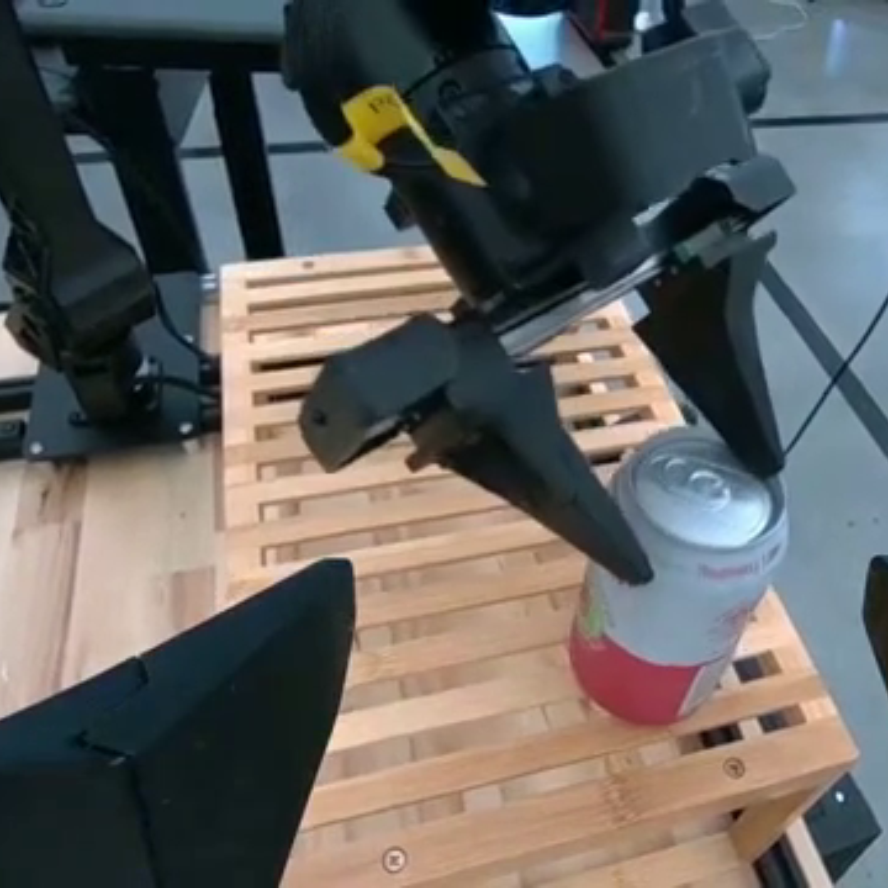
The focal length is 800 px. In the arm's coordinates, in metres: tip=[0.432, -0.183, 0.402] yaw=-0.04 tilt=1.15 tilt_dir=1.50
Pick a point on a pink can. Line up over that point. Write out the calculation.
Pink can: at (679, 605)
Where the gripper would land: below the picture
Gap right in the picture ≈ 0.046 m
Gap up in the picture ≈ 0.092 m
Picture right, in the arm's axes = (cos(yaw), sin(yaw)) = (cos(-0.04), sin(-0.04)) = (0.999, -0.040)
Picture up, in the arm's axes = (-sin(yaw), cos(yaw)) = (0.040, 0.999)
Move = gap right × picture right + gap up × picture up = 0.046 × (0.999, -0.040) + 0.092 × (0.040, 0.999) = (0.050, 0.090) m
Goal = tip + move = (0.432, -0.183) + (0.050, 0.090) = (0.482, -0.093) m
Distance to move = √(0.050² + 0.090²) = 0.103 m
Lined up to begin with (within 0.02 m)? 0.103 ≥ 0.02, so no
